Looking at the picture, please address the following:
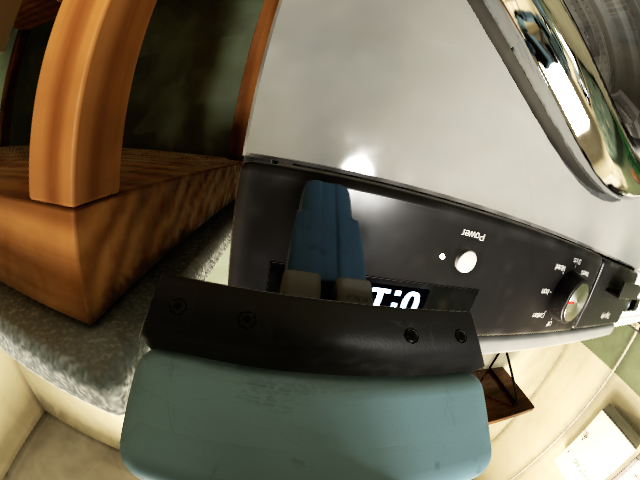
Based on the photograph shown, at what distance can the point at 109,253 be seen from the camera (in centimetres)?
14.5

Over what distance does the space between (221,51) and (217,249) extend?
2.003 ft

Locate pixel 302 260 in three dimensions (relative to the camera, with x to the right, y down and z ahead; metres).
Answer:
(-0.006, 0.006, 0.084)

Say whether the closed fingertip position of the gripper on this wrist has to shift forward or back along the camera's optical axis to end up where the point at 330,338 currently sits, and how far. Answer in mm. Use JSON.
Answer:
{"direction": "back", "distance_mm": 69}

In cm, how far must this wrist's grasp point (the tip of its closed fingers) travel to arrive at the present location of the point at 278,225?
2.7

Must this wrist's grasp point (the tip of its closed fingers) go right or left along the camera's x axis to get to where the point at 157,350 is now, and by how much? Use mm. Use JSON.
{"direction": "left", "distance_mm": 38}

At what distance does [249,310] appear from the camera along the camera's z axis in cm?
6.2

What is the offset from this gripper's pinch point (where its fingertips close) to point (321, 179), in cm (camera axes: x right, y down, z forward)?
(0.1, -1.9, 1.0)

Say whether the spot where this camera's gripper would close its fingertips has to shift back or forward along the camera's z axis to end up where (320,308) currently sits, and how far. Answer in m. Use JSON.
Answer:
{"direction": "back", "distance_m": 0.064}

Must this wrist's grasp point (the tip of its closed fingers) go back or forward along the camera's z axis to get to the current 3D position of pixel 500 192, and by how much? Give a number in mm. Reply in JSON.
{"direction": "forward", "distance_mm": 23}

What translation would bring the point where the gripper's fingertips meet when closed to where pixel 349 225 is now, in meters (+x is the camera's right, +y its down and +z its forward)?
(0.011, 0.008, -0.031)

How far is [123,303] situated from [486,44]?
0.315 m

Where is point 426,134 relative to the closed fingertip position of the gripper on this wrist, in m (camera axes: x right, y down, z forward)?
(0.062, -0.048, 0.008)

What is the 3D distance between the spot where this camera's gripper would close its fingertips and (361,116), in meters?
0.058

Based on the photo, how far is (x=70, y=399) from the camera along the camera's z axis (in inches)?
39.43

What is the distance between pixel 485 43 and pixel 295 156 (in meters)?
0.150

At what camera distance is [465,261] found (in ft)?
0.518

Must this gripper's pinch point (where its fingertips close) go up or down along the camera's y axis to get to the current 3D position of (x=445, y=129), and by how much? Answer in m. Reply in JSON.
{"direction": "up", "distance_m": 0.052}

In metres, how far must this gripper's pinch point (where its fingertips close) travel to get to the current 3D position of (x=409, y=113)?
0.077

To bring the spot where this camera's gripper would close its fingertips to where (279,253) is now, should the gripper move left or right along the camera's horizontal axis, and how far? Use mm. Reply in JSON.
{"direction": "left", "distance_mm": 23}
